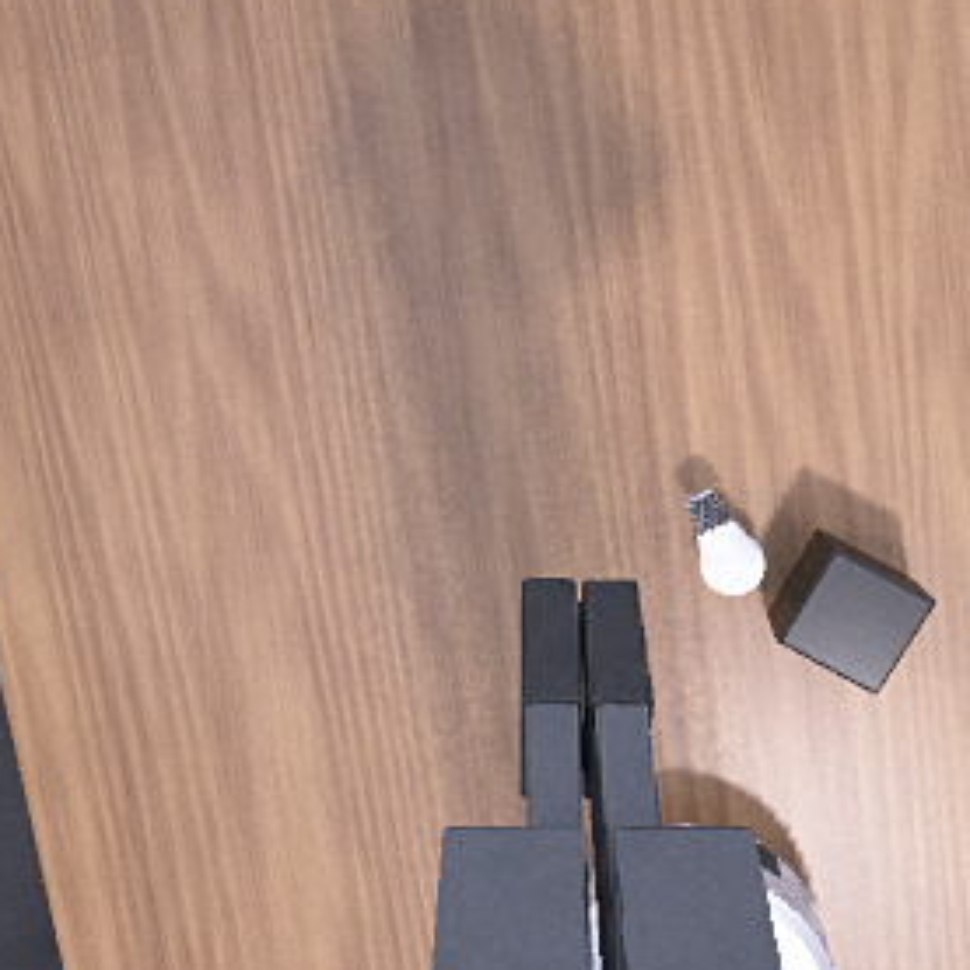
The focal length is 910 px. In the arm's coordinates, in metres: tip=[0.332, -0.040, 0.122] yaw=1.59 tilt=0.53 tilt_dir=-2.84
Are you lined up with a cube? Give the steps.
Cube: at (849, 611)
Where the gripper would land: (619, 509)
Error right in the picture ≈ 0.068 m
Error up in the picture ≈ -0.022 m
Picture right, in the arm's axes = (cos(yaw), sin(yaw)) = (cos(1.59), sin(1.59)) = (-0.019, 1.000)
Picture up, in the arm's axes = (-sin(yaw), cos(yaw)) = (-1.000, -0.019)
Move = error right × picture right + error up × picture up = 0.068 × (-0.019, 1.000) + (-0.022) × (-1.000, -0.019) = (0.021, 0.068) m
Goal = tip + move = (0.332, -0.040) + (0.021, 0.068) = (0.353, 0.028) m
Length of the move = √(0.021² + 0.068²) = 0.071 m
Lined up (within 0.02 m)? 0.071 ≥ 0.02, so no
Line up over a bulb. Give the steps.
Bulb: at (723, 544)
Where the gripper would land: (619, 509)
Error right in the picture ≈ 0.033 m
Error up in the picture ≈ -0.008 m
Picture right, in the arm's axes = (cos(yaw), sin(yaw)) = (cos(1.59), sin(1.59)) = (-0.019, 1.000)
Picture up, in the arm's axes = (-sin(yaw), cos(yaw)) = (-1.000, -0.019)
Move = error right × picture right + error up × picture up = 0.033 × (-0.019, 1.000) + (-0.008) × (-1.000, -0.019) = (0.007, 0.033) m
Goal = tip + move = (0.332, -0.040) + (0.007, 0.033) = (0.339, -0.007) m
Length of the move = √(0.007² + 0.033²) = 0.034 m
Lined up before the move (within 0.02 m)? 0.034 ≥ 0.02, so no
